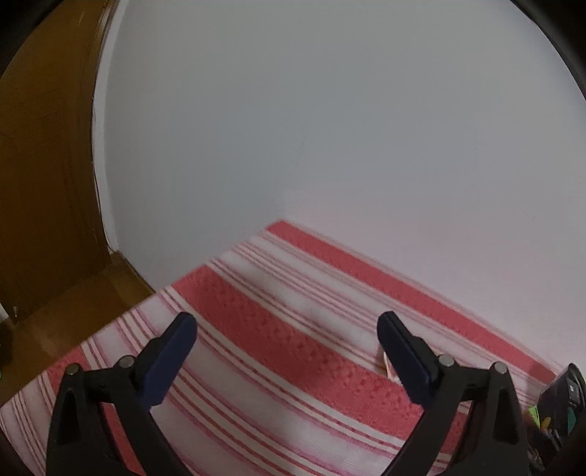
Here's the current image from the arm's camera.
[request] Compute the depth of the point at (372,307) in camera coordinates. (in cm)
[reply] Roughly 25.2 centimetres.
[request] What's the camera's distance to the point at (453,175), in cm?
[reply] Roughly 22.4 centimetres.
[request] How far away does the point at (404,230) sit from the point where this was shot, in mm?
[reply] About 296 millimetres from the camera.
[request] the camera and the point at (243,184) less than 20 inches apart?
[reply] yes
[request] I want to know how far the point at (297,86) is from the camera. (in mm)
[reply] 280 millimetres or so.
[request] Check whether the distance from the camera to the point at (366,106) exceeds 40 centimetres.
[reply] no
